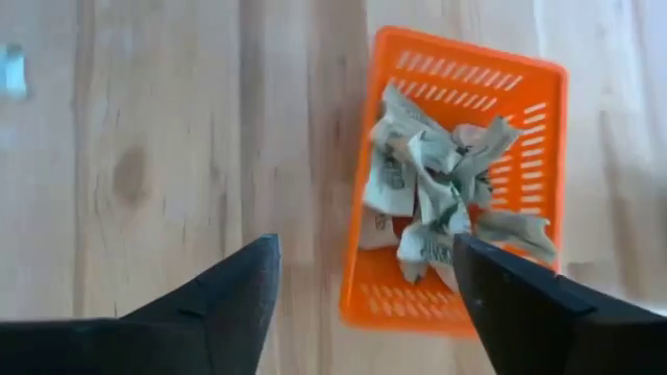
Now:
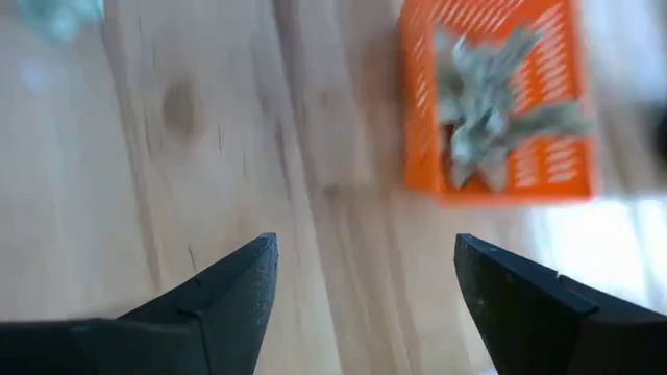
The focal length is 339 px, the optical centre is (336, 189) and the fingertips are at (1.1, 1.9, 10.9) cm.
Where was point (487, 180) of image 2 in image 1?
[444, 280]
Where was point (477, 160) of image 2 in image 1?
[431, 260]
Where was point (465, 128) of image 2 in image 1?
[420, 224]
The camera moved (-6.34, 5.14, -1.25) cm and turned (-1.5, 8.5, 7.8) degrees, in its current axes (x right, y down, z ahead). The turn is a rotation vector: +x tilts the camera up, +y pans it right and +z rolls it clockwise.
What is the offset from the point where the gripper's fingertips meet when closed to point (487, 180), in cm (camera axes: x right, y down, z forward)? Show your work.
Match in image 1: (444, 280)
Lens distortion: small
Without the rotation = (444, 280) rotated by (1.5, -8.5, -7.8) degrees = (401, 256)
Disparity in x = 401 - 487 = -86 px
Pixels from centre = 401 - 336 = 65 px
Depth = (focal length · move right - pixels from centre · move ahead) / disparity = (339 · (-6.34) - 65 · (-1.25)) / (-86) = (-2149.26 - (-81.25)) / (-86) = -2068.01 / (-86) = 24.0 cm
Right of the camera = (x - centre x) · depth / focal length = (487 - 336) · 24.0 / 339 = 10.7 cm
Down from the camera = (y - centre y) · depth / focal length = (180 - 189) · 24.0 / 339 = -0.6 cm
From the fingertips = (right, down, depth) - fingertips = (10.7, -0.6, 24.0) - (1.1, 1.9, 10.9) = (9.6, -2.5, 13.1) cm
If I closed now, would that point be between the fingertips? no
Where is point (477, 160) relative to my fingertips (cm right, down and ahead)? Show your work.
Match in image 1: (431, 260)
Lens distortion: small
Without the rotation = (431, 260) rotated by (1.5, -8.5, -7.8) degrees = (386, 239)
Disparity in x = 386 - 477 = -91 px
Pixels from centre = 386 - 336 = 50 px
Depth = (focal length · move right - pixels from centre · move ahead) / disparity = (339 · (-6.34) - 50 · (-1.25)) / (-91) = (-2149.26 - (-62.5)) / (-91) = -2086.76 / (-91) = 22.9 cm
Right of the camera = (x - centre x) · depth / focal length = (477 - 336) · 22.9 / 339 = 9.5 cm
Down from the camera = (y - centre y) · depth / focal length = (160 - 189) · 22.9 / 339 = -2.0 cm
From the fingertips = (right, down, depth) - fingertips = (9.5, -2.0, 22.9) - (1.1, 1.9, 10.9) = (8.4, -3.9, 12.0) cm
If I closed now, would that point be between the fingertips? no
